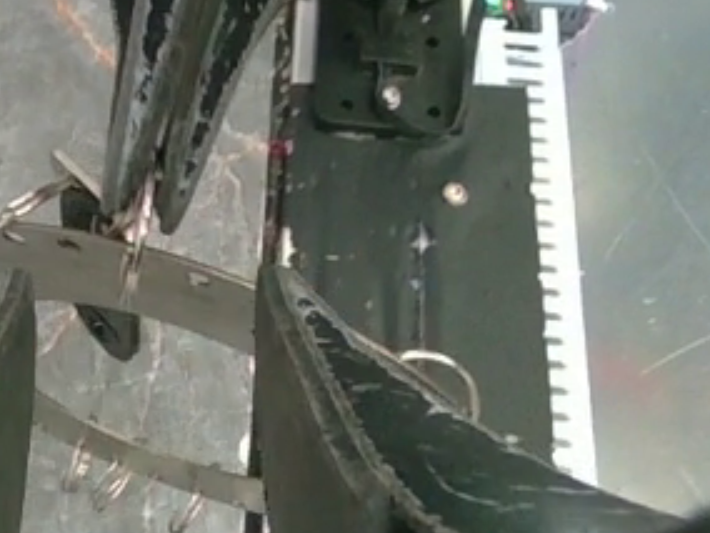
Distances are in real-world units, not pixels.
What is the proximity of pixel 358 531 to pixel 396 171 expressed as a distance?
42.8cm

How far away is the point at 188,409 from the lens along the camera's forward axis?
0.444 metres

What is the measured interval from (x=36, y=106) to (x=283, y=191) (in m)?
0.124

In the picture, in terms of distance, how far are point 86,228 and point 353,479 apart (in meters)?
0.107

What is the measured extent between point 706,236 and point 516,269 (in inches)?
3.41

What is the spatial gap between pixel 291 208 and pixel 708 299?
0.180 metres

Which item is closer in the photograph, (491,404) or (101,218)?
(101,218)

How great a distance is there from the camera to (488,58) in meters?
0.535

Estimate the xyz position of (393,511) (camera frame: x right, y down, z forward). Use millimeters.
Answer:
(2, 16, 73)

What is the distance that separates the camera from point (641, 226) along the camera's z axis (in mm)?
506

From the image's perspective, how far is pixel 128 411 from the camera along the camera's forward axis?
43.8cm

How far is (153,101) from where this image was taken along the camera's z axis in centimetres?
15.5

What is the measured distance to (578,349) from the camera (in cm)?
47.6

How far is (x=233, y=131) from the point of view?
19.70 inches

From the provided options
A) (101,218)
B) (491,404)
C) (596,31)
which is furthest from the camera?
(596,31)

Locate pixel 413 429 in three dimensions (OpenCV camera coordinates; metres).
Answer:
(0.004, 0.013, 0.094)

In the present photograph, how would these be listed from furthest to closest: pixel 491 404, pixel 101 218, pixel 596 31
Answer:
pixel 596 31 > pixel 491 404 > pixel 101 218

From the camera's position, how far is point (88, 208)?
177mm

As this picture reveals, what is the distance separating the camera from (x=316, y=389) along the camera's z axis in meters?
0.102

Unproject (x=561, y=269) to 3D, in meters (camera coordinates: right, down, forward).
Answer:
(0.085, 0.000, 0.491)

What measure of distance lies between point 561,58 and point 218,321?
388mm

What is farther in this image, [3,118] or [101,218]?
[3,118]
